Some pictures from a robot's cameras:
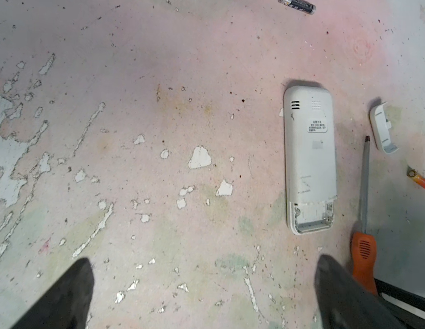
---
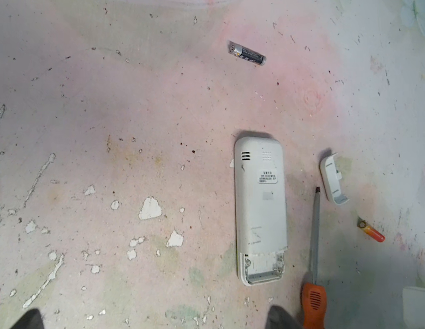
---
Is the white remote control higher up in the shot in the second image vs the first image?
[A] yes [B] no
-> [B]
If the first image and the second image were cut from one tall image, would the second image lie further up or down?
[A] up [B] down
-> [A]
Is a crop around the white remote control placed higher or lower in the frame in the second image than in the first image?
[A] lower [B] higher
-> [A]
